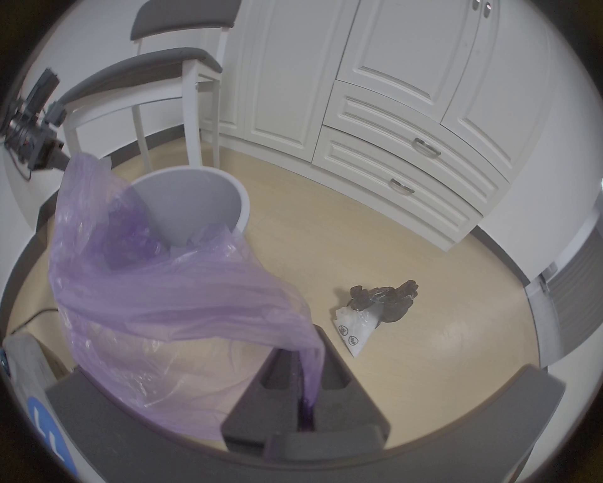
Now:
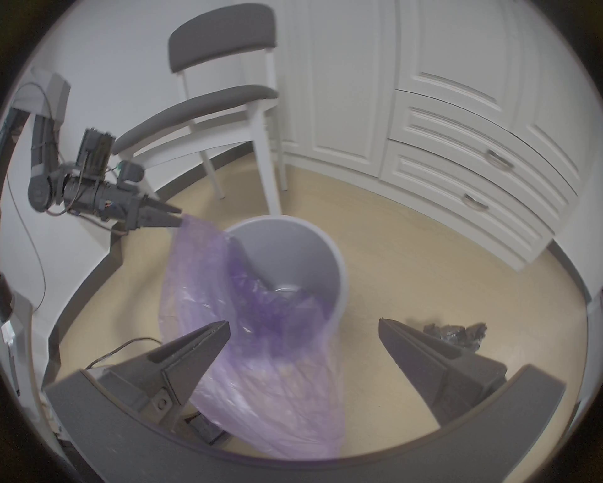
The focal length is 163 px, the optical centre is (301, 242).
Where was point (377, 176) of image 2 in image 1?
[309, 161]
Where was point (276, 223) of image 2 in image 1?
[187, 173]
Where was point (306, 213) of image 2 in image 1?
hidden
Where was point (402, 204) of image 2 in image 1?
[333, 189]
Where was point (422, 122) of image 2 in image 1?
[355, 110]
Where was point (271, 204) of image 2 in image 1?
[192, 162]
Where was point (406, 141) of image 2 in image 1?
[338, 127]
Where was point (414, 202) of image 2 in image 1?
[344, 187]
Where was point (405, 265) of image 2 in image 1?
[331, 240]
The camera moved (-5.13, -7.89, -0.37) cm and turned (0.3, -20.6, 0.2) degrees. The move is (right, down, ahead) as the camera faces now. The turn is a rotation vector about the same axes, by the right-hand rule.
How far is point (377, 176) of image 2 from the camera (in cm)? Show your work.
Match in image 1: (309, 161)
Lens distortion: too large to triangulate
Estimated depth ≈ 65.0 cm
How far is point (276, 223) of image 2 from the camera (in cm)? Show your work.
Match in image 1: (187, 173)
Lens distortion: too large to triangulate
Estimated depth ≈ 28.3 cm
